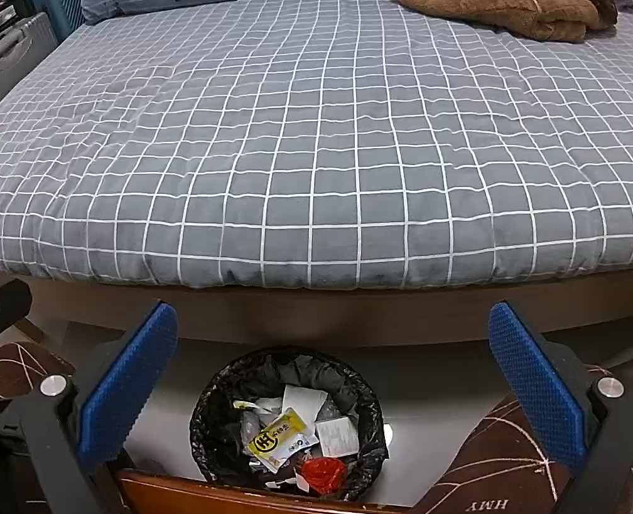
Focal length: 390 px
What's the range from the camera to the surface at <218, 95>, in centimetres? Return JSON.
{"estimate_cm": 56.2}
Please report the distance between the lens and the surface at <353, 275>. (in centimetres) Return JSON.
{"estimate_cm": 39.6}
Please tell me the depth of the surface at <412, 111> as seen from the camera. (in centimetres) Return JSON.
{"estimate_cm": 49.2}
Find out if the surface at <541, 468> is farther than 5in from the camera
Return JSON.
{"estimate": true}
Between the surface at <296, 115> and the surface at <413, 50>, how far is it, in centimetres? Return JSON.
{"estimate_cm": 28.1}
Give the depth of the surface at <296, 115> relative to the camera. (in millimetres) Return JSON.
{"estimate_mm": 511}
